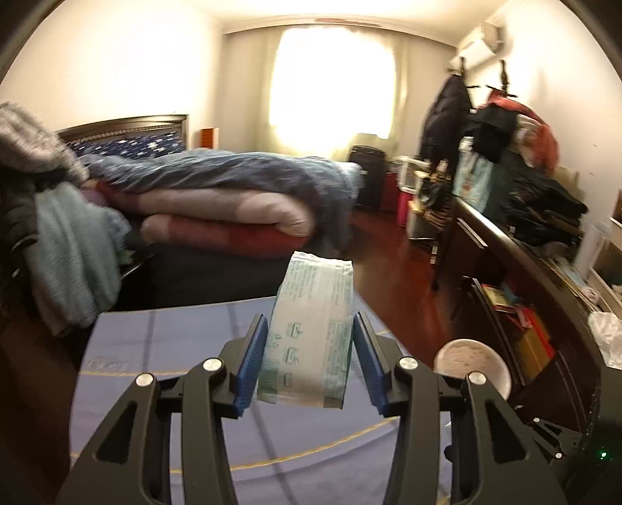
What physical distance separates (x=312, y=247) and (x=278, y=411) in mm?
426

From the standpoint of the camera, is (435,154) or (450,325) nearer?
(450,325)

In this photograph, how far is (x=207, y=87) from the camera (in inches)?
95.14

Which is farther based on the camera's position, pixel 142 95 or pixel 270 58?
pixel 270 58

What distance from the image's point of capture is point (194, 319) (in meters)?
0.395

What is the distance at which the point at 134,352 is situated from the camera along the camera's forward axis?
297mm

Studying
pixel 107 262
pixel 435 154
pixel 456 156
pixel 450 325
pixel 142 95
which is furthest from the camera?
pixel 142 95

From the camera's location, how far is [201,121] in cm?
257.2

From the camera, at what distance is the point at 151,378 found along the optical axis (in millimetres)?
60

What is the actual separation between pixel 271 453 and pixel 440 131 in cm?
167.6

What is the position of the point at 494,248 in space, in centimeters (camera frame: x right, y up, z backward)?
(73.8, 3.8, -75.8)

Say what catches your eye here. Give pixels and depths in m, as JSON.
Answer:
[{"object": "tissue pack", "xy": [311, 334], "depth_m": 0.107}]

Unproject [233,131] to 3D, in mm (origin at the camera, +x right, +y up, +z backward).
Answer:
(-1096, 1778, -2897)

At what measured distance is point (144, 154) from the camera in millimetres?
1476

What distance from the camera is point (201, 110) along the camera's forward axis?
248.8 cm

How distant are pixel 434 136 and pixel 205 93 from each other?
2.903m

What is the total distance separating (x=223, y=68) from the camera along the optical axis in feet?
8.069

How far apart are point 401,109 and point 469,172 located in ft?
6.392
